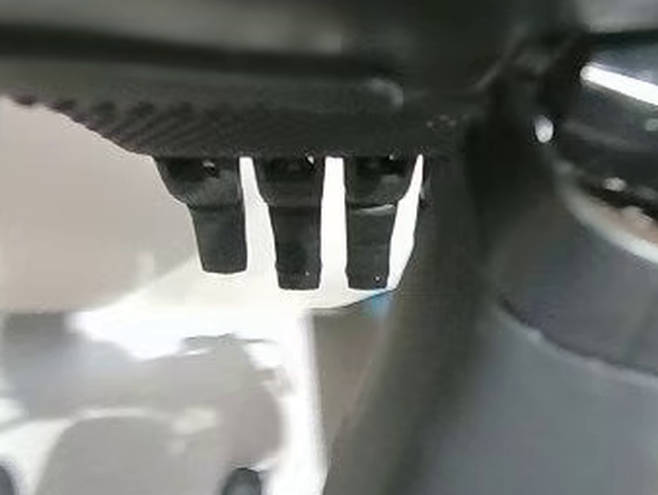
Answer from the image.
Question: How do the spot at pixel (468, 201) and the spot at pixel (250, 390) compare, which is closer to the camera? Tell me briefly.
Answer: The spot at pixel (468, 201) is nearer the lens.

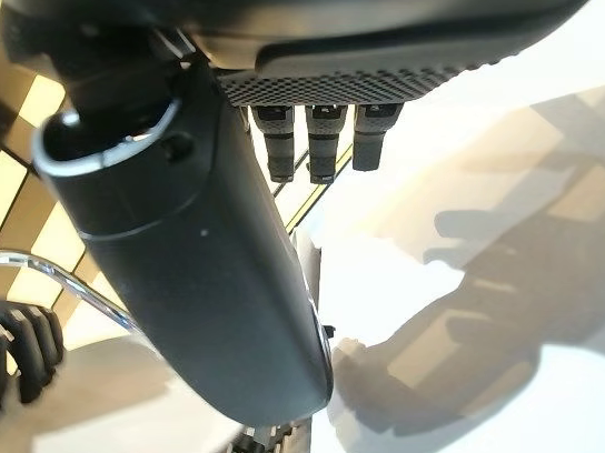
Question: How do the spot at pixel (525, 302) and the spot at pixel (192, 333) compare, which is closer to the camera? Tell me briefly.
Answer: The spot at pixel (192, 333) is nearer the lens.

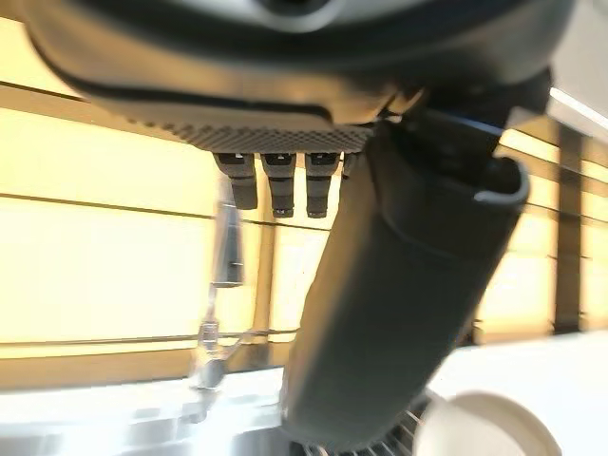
Question: How do the spot at pixel (365, 378) and the spot at pixel (217, 123) compare, which is closer to the camera? Tell me briefly.
Answer: The spot at pixel (217, 123) is nearer the lens.

